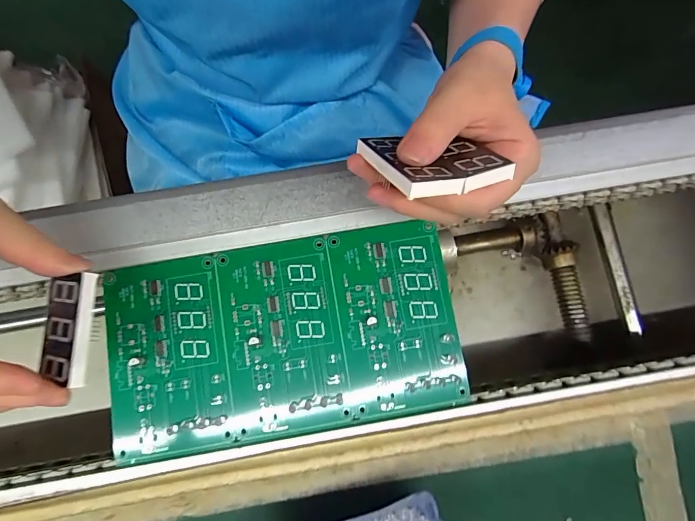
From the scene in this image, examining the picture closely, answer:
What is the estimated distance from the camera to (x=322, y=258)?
0.266 metres

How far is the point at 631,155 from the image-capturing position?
10.63 inches

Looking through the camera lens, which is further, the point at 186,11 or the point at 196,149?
the point at 196,149

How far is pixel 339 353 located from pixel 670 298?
0.340 meters

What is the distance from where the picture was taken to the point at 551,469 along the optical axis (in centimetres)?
29.2

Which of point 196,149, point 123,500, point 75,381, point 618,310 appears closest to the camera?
point 75,381

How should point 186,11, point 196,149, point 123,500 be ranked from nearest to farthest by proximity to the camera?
1. point 123,500
2. point 186,11
3. point 196,149

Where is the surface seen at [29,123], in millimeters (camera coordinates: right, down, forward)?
(-477, -206, 583)

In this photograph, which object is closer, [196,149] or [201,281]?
[201,281]

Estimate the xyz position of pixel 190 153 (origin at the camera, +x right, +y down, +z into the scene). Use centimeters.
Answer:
(-17.7, -12.1, 43.8)

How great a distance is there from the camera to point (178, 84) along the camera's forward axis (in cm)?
38.6

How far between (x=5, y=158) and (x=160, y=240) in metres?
0.484

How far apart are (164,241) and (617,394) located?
309 millimetres

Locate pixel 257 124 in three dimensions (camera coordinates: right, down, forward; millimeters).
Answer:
(-91, -139, 394)

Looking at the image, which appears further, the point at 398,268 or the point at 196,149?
the point at 196,149

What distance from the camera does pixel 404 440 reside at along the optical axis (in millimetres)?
237

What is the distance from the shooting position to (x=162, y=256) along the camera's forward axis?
261 mm

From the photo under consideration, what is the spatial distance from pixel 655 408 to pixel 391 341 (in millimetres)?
164

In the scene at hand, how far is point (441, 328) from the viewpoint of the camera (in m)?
0.260

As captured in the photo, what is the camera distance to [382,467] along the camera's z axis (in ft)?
0.763

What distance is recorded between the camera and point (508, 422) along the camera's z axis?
0.238m

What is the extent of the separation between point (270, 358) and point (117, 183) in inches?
24.90

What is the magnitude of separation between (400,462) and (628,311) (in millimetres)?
243
